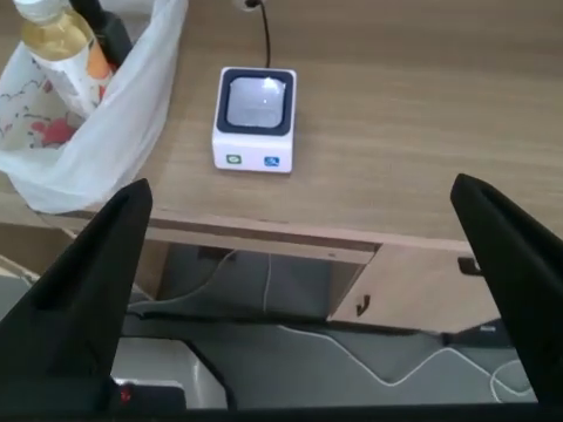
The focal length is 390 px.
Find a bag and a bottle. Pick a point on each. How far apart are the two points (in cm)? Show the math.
Bag: pixel (68, 162), depth: about 37.9 cm
Bottle: pixel (58, 39), depth: about 39.0 cm
Difference in the image plane: about 12.8 cm
Depth difference = 39.0 - 37.9 = 1.1 cm
Total distance = sqrt(difference in the image plane^2 + depth difference^2) = sqrt(12.8^2 + 1.1^2) = 12.8 cm
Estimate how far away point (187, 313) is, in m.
1.101
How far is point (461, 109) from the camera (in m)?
0.537
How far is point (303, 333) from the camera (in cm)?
109.8
